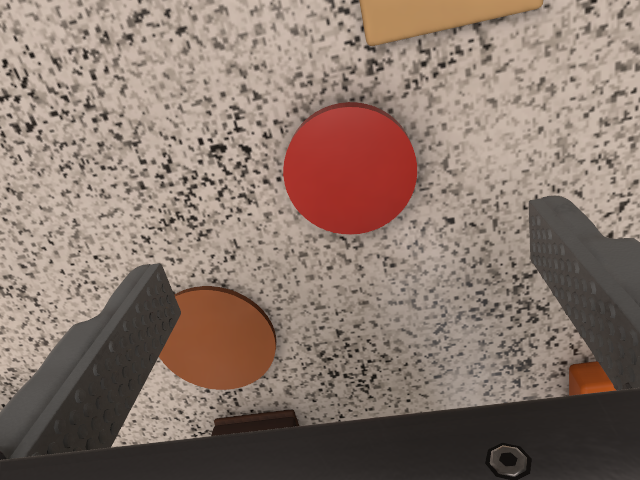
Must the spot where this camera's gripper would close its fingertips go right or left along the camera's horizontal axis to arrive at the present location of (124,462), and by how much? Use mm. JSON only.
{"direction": "left", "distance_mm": 33}

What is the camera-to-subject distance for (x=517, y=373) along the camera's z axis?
281 mm

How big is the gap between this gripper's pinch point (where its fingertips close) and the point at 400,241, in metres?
0.101

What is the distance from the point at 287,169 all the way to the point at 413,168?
0.184ft

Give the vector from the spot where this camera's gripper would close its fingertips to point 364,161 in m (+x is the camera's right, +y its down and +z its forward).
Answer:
(0.013, -0.041, 0.065)

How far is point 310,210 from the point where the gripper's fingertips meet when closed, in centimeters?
8.2

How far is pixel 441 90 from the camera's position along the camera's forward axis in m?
0.214

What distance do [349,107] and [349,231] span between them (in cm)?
5.8

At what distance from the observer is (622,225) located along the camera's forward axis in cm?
23.7

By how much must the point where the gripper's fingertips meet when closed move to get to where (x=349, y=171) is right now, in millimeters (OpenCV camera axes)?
(7, -37, 68)

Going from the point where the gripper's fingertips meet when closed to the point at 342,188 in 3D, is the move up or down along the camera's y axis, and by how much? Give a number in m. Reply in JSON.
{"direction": "up", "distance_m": 0.030}

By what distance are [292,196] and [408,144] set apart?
5.7 cm

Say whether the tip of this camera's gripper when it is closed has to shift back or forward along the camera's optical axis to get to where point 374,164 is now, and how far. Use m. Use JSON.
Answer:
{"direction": "forward", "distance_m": 0.065}

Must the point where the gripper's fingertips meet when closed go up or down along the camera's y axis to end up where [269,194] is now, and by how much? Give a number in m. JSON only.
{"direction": "up", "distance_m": 0.028}

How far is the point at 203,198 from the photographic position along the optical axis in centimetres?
24.3

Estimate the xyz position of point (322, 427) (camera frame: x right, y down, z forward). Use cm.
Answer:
(0.0, 2.4, 6.5)

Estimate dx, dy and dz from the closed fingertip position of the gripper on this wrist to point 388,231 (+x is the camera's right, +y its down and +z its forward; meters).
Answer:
(0.027, -0.011, 0.093)

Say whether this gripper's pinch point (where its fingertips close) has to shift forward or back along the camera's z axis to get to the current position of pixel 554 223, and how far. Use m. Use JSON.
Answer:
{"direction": "back", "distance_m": 0.028}

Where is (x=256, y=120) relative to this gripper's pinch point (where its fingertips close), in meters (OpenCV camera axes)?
(-0.035, -0.060, 0.072)

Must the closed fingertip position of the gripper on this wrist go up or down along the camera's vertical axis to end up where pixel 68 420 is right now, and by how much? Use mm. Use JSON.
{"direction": "down", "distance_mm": 31}
